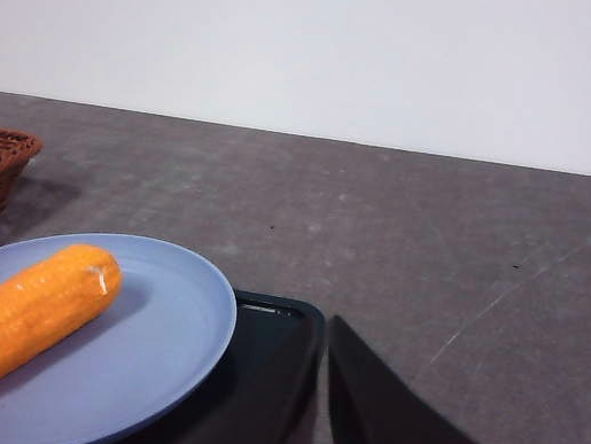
The direct distance between the plate located at (161, 364) and the spot at pixel (4, 155) works out to 25 centimetres.
From where the picture was taken, the plate located at (161, 364) is about 31 centimetres away.
Of the corn located at (23, 318) and the spot at pixel (4, 155), the camera is farther from the spot at pixel (4, 155).
Measured from the camera, the spot at pixel (351, 84) is 70 centimetres away.
The estimated depth of the spot at pixel (282, 265) from the camera is 43 centimetres.
